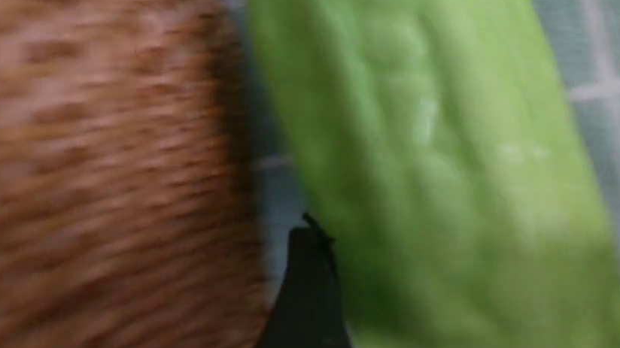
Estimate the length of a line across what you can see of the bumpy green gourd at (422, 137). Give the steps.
True size ≈ 4.8 cm
Opposite edges: (299, 179), (564, 90)
Size in pixels = √((564 - 299)² + (179 - 90)²) = 280 px
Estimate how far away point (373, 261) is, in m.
0.11
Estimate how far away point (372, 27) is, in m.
0.11
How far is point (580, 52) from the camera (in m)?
0.14
